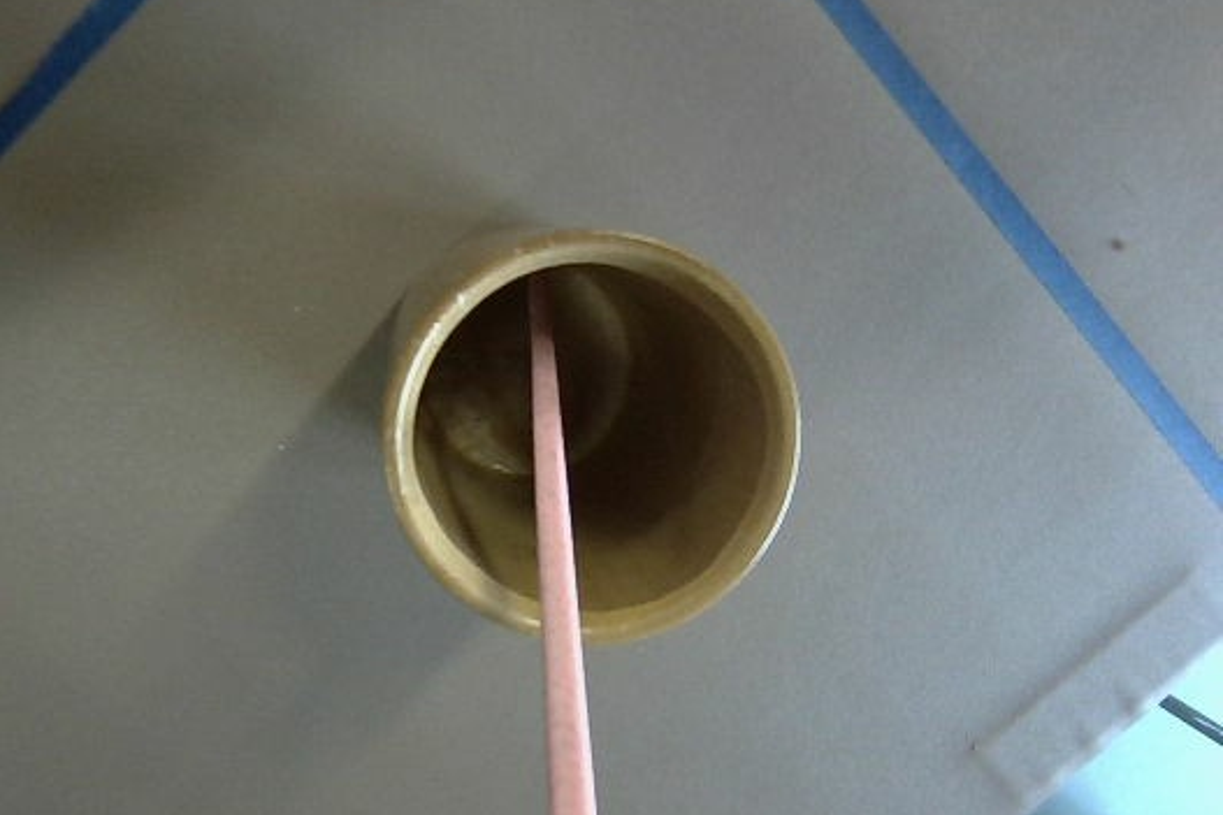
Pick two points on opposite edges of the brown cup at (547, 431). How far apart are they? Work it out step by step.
Real size ≈ 8.8 cm
Edge pixels: (382, 415), (798, 456)
Apparent size = sqrt((798 - 382)^2 + (456 - 415)^2) = 418 px
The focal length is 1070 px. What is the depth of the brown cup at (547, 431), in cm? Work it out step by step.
Depth = focal length * real size / apparent size = 1070 * 8.8 / 418 = 22.5 cm
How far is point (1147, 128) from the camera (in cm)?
33.4
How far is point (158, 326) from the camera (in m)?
0.325
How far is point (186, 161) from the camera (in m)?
0.315
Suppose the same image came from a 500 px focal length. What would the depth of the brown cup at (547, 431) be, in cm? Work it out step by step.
Depth = focal length * real size / apparent size = 500 * 8.8 / 418 = 10.5 cm
